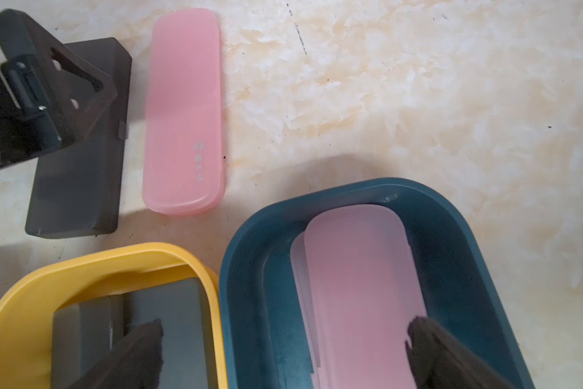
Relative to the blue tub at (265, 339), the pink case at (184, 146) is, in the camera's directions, 8.3 centimeters left, 15.3 centimeters up and 4.9 centimeters forward.
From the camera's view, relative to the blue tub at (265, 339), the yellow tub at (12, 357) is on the left.
